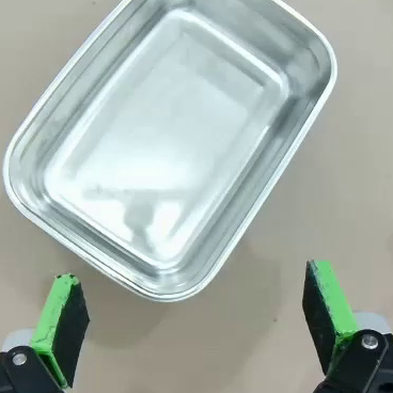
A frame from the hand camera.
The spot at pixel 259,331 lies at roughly 24.6 centimeters from the camera.
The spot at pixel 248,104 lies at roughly 26.4 centimeters from the camera.
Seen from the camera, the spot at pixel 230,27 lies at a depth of 26.6 centimeters.
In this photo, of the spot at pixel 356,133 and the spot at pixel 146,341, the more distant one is the spot at pixel 356,133.
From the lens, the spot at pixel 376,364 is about 8.2 centimeters away.
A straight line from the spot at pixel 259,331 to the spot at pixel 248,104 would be 15.6 centimeters long.
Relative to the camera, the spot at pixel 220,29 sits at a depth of 26.6 centimeters.
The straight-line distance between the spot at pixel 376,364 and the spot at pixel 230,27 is 24.8 centimeters.
